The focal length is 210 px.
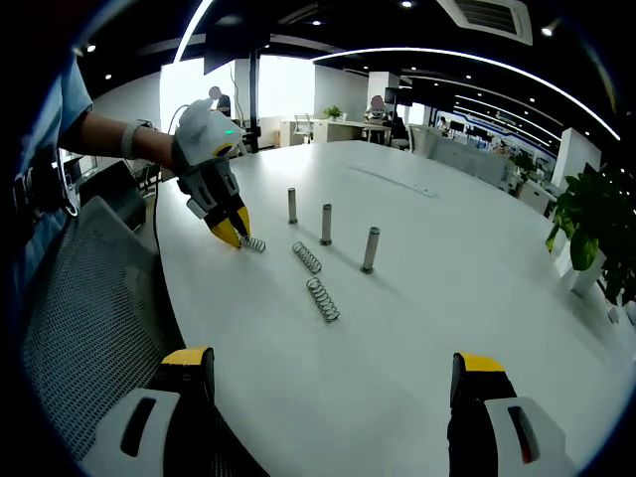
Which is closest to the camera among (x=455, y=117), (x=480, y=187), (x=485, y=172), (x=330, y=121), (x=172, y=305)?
(x=172, y=305)

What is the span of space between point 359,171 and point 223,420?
0.65m

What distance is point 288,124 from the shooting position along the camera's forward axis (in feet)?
12.15

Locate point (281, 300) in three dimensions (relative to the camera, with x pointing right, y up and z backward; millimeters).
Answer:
(-48, -50, -216)

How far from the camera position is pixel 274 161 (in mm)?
687

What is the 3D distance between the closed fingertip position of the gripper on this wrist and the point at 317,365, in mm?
51

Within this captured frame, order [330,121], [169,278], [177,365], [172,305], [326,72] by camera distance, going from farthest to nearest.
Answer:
[326,72] > [330,121] > [169,278] > [172,305] > [177,365]

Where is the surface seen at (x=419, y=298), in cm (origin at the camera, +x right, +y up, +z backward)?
(10.7, -5.3, -22.4)

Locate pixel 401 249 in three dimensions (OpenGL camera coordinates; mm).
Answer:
(110, 5, -297)

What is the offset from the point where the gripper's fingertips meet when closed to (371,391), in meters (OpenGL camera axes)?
(0.032, -0.051, -0.018)

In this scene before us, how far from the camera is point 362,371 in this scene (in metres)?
0.16

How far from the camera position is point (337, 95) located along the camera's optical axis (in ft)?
13.23

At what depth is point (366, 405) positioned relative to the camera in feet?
0.43

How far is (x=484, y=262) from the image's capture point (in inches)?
11.06

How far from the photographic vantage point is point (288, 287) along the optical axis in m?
0.23

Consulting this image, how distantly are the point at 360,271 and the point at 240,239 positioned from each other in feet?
0.57

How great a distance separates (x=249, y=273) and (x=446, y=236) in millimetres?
329

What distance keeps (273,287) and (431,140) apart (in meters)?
1.18

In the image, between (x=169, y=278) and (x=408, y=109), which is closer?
(x=169, y=278)

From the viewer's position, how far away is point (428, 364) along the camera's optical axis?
0.523 ft

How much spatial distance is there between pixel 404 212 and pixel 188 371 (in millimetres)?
418

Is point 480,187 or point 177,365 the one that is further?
point 480,187

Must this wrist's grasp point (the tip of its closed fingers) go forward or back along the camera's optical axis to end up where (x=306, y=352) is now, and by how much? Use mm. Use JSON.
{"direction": "forward", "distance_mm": 45}

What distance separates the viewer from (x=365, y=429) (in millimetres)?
116

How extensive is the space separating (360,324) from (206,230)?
292 millimetres

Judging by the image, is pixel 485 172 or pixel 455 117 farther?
pixel 455 117

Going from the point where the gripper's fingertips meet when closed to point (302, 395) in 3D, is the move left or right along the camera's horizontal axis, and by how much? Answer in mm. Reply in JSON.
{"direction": "left", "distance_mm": 23}
